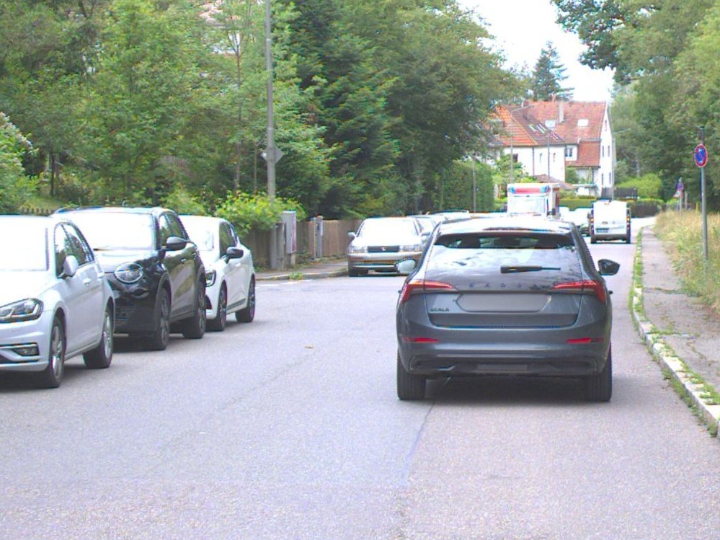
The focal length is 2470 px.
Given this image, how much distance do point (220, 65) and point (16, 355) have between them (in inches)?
1346

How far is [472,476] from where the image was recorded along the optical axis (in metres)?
14.1

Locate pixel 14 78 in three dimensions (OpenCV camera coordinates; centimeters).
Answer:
(-511, -280, 3679)

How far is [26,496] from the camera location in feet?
42.2

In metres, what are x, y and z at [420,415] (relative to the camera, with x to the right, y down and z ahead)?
(0.45, 1.07, 18.28)

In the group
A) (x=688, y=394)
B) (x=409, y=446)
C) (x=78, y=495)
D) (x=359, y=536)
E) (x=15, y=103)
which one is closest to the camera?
(x=359, y=536)

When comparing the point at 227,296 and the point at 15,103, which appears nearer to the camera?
the point at 227,296

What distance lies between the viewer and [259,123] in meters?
64.5

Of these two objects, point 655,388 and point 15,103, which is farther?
point 15,103

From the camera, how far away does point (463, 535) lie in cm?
1147

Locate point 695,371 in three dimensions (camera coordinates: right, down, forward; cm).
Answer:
(298, 90, 2182)

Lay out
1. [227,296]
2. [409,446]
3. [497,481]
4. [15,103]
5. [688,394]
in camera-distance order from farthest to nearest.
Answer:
[15,103], [227,296], [688,394], [409,446], [497,481]

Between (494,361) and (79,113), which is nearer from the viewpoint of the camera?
(494,361)

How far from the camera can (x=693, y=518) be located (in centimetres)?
1217

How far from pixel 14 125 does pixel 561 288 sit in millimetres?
14684

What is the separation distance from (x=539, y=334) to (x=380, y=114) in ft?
179

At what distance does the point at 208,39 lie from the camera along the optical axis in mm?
53158

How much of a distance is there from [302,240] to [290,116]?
635cm

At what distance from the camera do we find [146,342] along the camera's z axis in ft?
89.6

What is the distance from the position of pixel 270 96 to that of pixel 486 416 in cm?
4109

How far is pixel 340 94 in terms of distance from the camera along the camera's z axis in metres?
72.6

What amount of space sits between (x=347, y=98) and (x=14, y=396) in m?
54.0

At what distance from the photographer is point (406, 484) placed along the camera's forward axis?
541 inches
